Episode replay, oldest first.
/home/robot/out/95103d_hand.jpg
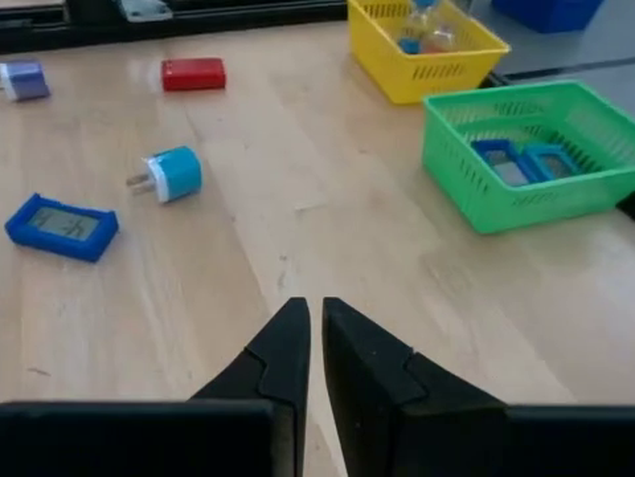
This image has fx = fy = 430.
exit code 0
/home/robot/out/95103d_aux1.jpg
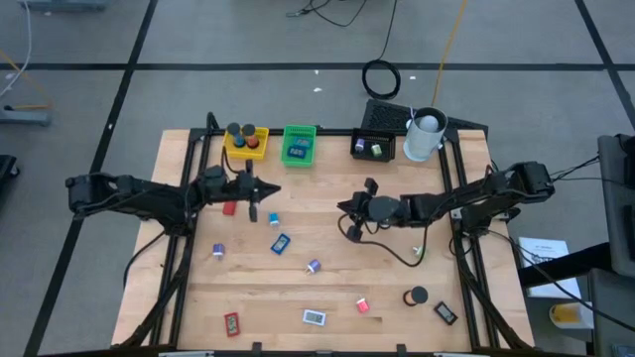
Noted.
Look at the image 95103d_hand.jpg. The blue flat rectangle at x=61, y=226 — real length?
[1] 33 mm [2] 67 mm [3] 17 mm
[2]
